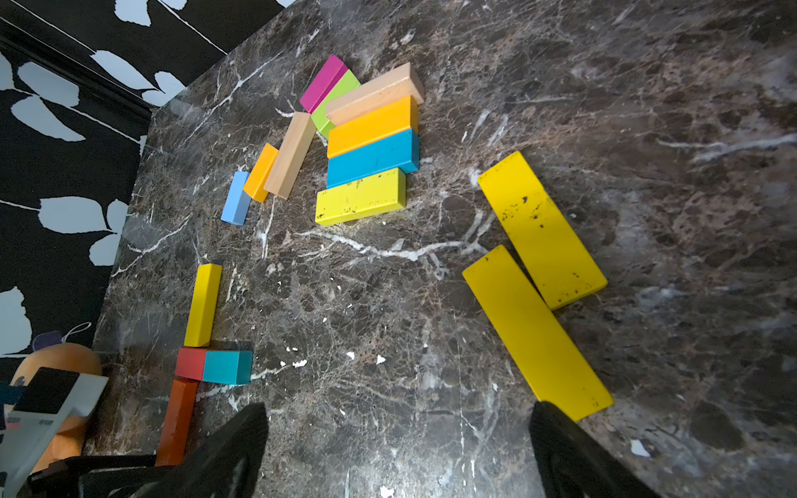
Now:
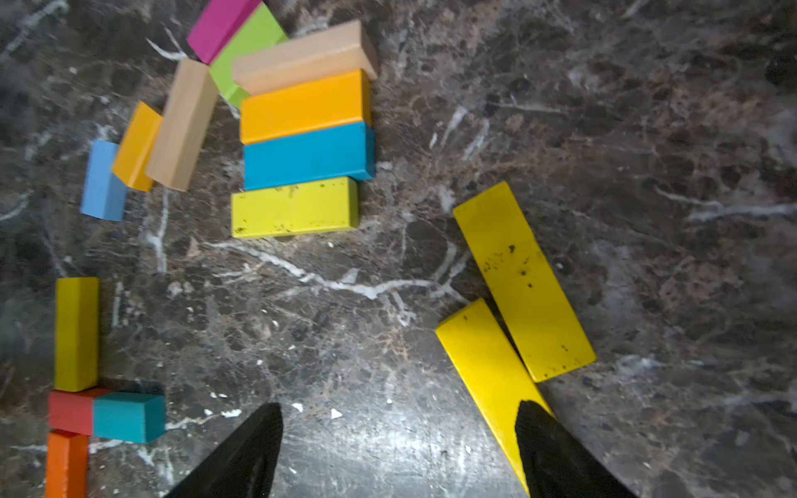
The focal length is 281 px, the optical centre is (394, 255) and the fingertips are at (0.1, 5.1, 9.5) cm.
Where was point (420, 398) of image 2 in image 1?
[452, 341]
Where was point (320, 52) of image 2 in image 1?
[382, 87]
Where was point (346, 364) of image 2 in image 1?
[391, 316]
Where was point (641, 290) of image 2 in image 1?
[654, 227]
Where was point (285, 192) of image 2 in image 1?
[354, 185]
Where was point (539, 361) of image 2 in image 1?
[553, 289]
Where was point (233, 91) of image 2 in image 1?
[325, 125]
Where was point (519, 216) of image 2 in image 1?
[531, 176]
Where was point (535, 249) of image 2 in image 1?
[545, 197]
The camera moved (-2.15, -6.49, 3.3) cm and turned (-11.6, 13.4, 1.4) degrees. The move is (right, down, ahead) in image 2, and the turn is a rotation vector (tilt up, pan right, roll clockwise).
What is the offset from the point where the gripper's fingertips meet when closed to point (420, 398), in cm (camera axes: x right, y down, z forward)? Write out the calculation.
Same point in image 1: (452, 341)
Lens distortion: small
With the camera's turn undone = (452, 341) rotated by (11.6, -13.4, -1.4) degrees = (386, 280)
Shift in y = 280 − 398 = -118 px
Pixels from centre = 280 − 255 = 25 px
Depth = (focal length × move down − pixels from centre × move ahead) / shift = (281 × (-6.49) − 25 × 3.3) / (-118) = (-1823.69 − 82.5) / (-118) = -1906.19 / (-118) = 16.2 cm
Right of the camera ≈ 1.5 cm
Down from the camera ≈ 7.6 cm
Offset = (right, down, depth) − fingertips = (1.5, 7.6, 16.2) − (0.1, 5.1, 9.5) = (1.4, 2.5, 6.7) cm
If I closed now, would that point be between the fingertips? no
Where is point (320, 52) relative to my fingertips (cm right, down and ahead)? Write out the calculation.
Same point in image 1: (382, 87)
Lens distortion: small, but non-square pixels can throw off triangulation
Depth ≈ 16.1 cm
Right of the camera ≈ -4.2 cm
Down from the camera ≈ -10.9 cm
Offset = (right, down, depth) − fingertips = (-4.2, -10.9, 16.1) − (0.1, 5.1, 9.5) = (-4.3, -16.0, 6.6) cm
If I closed now, would that point be between the fingertips? no
